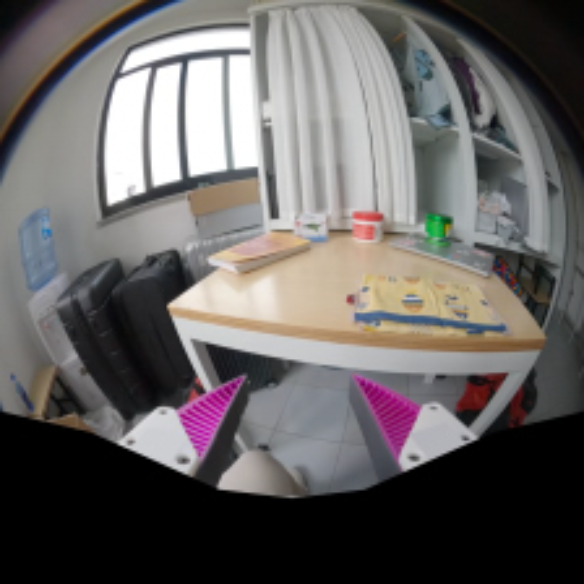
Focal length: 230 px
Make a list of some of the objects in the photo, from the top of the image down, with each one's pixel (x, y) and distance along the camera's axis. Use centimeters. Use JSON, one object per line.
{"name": "cardboard box", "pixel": [209, 199], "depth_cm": 91.5}
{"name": "green can", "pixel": [436, 225], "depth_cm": 54.3}
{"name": "red and white jar", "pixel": [366, 225], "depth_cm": 62.7}
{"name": "small white box", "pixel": [314, 228], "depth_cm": 68.0}
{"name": "book", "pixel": [267, 248], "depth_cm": 58.9}
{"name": "silver laptop", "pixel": [478, 262], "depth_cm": 43.1}
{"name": "black suitcase", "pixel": [142, 301], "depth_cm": 74.8}
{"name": "yellow folded cloth", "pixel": [384, 303], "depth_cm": 31.5}
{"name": "black suitcase", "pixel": [259, 371], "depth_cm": 105.8}
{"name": "red bag", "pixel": [196, 389], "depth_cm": 85.9}

